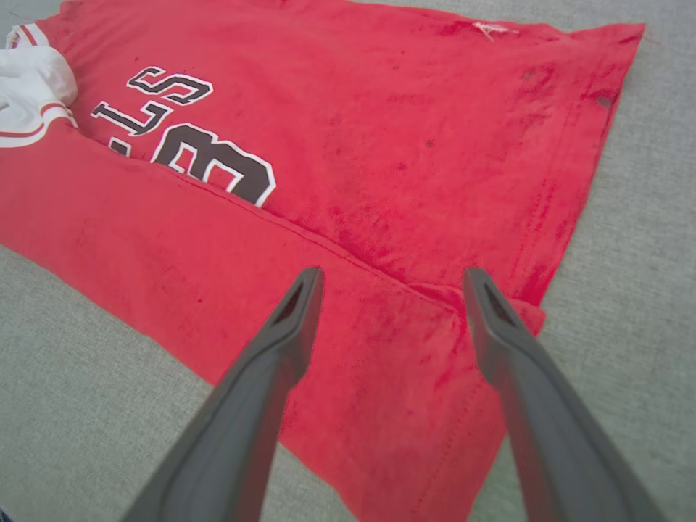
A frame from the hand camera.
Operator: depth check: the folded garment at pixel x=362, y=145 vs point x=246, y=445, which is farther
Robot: The folded garment at pixel x=362, y=145
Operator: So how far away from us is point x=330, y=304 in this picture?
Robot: 15.5 centimetres
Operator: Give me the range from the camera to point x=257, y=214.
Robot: 18.2 centimetres
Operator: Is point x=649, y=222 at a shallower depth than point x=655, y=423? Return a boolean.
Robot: False
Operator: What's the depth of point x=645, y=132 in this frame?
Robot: 15.2 centimetres
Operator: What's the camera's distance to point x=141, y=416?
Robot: 17.6 centimetres
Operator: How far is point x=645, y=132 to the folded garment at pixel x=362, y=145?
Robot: 13.9 centimetres
